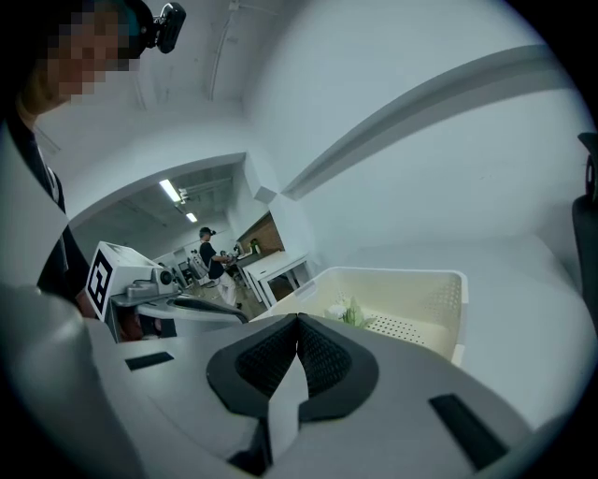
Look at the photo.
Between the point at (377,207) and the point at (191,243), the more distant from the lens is the point at (191,243).
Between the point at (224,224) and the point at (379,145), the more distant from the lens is the point at (224,224).
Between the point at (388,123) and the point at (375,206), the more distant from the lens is the point at (375,206).
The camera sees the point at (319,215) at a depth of 1.441 meters.
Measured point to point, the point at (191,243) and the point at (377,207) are 6.517 meters apart.
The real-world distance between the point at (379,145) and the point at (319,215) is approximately 0.851 meters.
